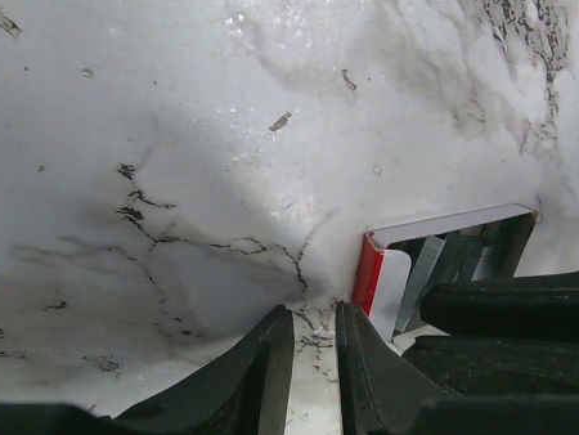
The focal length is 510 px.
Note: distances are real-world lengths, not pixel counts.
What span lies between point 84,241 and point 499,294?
10.9 centimetres

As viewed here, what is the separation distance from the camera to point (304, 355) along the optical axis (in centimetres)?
16.4

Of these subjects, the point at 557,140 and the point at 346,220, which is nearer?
the point at 346,220

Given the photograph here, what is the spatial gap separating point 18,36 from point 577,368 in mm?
133

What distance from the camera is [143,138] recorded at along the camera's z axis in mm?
107

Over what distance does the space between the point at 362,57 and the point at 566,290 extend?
3.22 inches

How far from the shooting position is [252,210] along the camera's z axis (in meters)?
0.128

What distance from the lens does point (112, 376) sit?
0.132 m

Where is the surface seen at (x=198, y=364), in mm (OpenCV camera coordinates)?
(-26, 42, 144)

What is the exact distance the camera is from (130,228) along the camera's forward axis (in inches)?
4.54

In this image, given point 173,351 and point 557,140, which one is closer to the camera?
point 173,351

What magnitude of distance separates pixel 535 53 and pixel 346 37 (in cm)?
6.8

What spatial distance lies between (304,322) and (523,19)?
0.357 feet

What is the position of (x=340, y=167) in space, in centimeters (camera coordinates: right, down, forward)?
(1.4, -1.3, 13.4)

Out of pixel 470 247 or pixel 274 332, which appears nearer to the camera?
pixel 274 332

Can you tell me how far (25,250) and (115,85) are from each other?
0.038 metres

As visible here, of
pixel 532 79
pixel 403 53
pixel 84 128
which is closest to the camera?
pixel 84 128

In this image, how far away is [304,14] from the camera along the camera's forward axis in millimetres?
111

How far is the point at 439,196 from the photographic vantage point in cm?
15.8

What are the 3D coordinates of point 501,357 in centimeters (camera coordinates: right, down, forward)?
(5.4, 3.6, 12.3)

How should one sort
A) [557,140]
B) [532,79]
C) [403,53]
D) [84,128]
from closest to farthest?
[84,128] < [403,53] < [532,79] < [557,140]

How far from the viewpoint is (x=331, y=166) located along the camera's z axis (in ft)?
0.435

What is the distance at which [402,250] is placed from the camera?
0.495 feet
